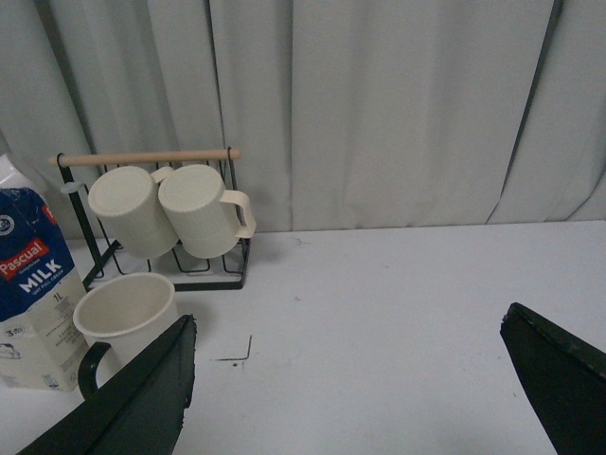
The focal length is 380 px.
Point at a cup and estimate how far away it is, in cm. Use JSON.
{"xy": [123, 318], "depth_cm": 41.3}
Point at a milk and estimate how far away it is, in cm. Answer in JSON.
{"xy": [33, 284], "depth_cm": 33.3}
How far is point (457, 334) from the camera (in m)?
0.442
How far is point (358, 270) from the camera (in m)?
0.554
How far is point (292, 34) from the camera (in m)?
0.448
